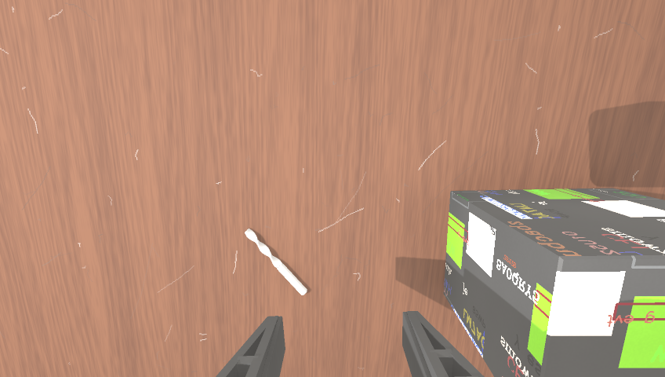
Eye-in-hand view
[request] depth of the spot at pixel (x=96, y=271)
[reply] 19.1 centimeters.
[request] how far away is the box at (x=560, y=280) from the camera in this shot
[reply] 8.7 centimeters.
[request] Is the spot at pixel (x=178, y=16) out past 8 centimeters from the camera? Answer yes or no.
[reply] Yes.
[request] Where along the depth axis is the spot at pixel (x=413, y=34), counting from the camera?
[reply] 15.4 centimeters.
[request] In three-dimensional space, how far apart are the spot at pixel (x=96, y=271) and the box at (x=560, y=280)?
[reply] 25.1 centimeters.
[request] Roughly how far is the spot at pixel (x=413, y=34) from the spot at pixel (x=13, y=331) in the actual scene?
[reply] 33.1 centimeters.
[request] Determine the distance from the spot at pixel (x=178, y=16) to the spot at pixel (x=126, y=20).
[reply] 2.9 centimeters.
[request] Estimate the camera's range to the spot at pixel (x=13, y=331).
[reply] 20.3 centimeters.
